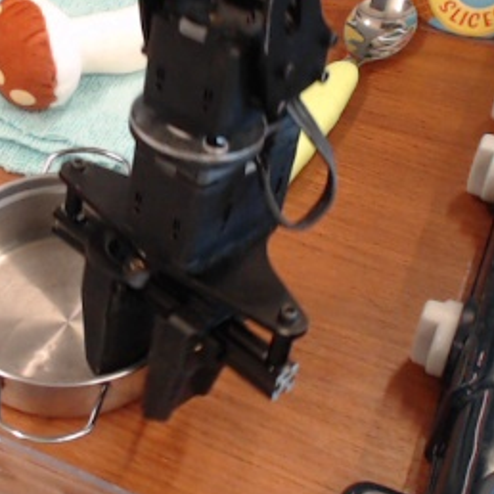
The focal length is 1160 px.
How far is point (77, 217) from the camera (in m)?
0.393
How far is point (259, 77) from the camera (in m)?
0.316
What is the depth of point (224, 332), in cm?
35.6
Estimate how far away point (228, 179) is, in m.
0.336
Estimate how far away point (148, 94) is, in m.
0.328
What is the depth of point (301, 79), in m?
0.325
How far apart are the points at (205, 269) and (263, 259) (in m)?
0.019
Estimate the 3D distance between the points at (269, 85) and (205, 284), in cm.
6.8
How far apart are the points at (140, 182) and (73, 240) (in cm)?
5.7
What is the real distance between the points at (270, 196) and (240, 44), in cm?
7.1
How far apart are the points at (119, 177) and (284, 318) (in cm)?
7.9
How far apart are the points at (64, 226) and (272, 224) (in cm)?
7.3
